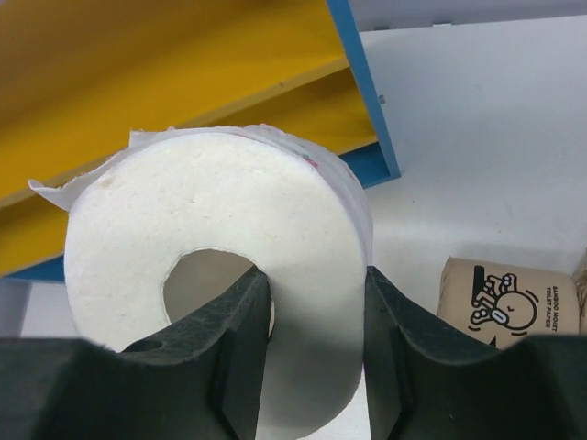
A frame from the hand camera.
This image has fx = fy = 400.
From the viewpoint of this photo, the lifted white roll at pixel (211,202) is 4.9 inches away.
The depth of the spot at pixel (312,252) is 4.9 inches.
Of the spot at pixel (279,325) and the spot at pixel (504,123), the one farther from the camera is the spot at pixel (504,123).
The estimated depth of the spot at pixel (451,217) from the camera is 18.3 inches.
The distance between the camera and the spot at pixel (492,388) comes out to 1.6 inches.
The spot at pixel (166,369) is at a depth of 1.9 inches.
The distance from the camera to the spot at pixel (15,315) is 26.5 inches.
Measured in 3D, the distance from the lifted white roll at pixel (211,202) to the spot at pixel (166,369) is 3.2 inches.
